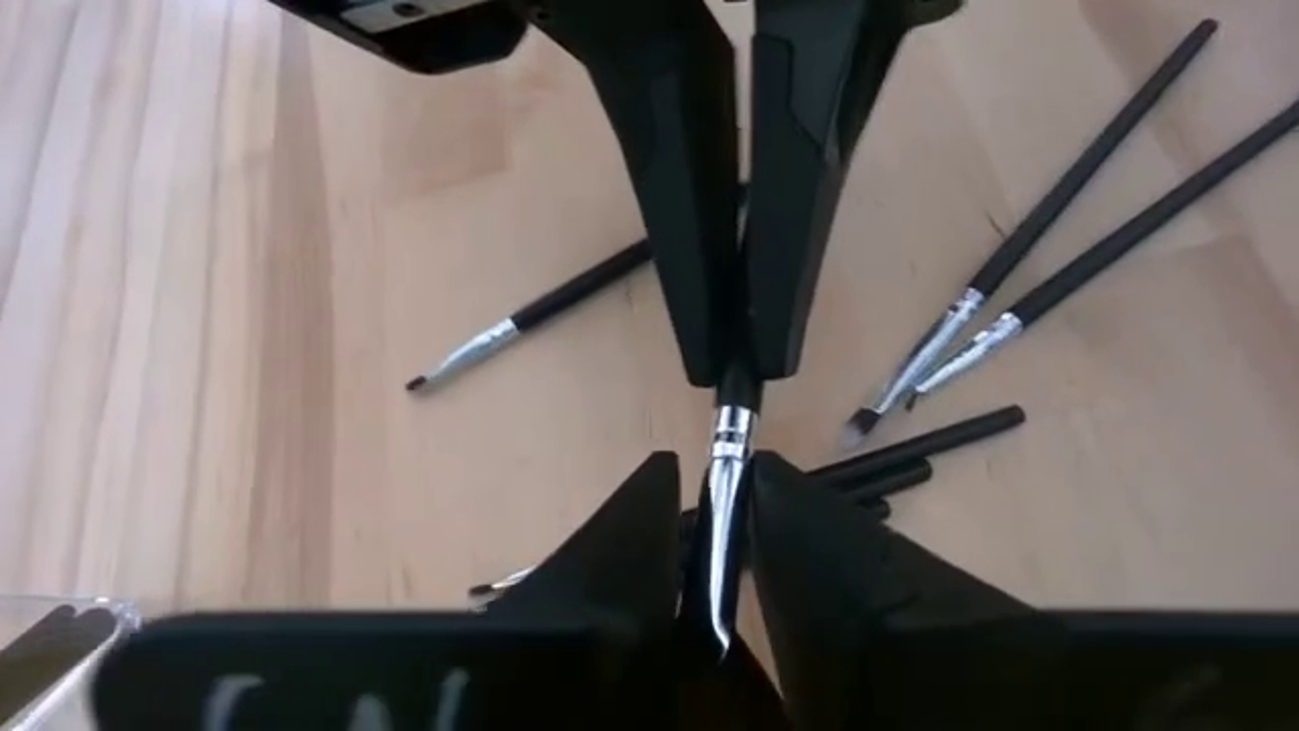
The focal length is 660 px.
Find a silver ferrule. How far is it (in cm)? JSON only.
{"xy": [999, 334], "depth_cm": 16.3}
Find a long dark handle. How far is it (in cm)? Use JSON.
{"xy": [1030, 230], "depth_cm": 16.9}
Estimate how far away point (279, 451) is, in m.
0.199
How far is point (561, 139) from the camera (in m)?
0.217
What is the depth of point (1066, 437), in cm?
15.2
